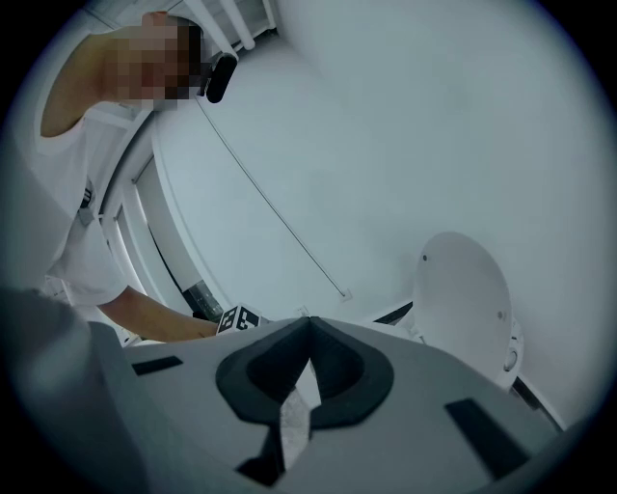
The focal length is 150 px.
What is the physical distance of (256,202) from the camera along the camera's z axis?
2.925 ft

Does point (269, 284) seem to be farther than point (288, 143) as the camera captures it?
Yes

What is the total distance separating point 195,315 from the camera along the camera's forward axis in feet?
4.144

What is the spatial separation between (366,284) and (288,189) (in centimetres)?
81.0

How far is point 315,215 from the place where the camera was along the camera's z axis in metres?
0.881

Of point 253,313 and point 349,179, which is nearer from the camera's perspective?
point 253,313

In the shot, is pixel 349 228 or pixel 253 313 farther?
pixel 349 228

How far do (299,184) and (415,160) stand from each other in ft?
2.547

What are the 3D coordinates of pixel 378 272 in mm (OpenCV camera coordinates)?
(464, 187, 921)

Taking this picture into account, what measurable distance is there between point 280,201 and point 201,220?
64.3 centimetres

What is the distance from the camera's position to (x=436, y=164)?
0.732m

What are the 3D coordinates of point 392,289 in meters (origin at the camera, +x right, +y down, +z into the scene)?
(0.599, 0.325, 0.942)

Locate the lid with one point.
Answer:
(463, 298)

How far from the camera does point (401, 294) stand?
946 mm

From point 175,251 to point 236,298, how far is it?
0.923m

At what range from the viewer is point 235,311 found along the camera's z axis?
0.268 m

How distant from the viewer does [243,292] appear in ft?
3.410

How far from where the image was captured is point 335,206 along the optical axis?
86.2 cm
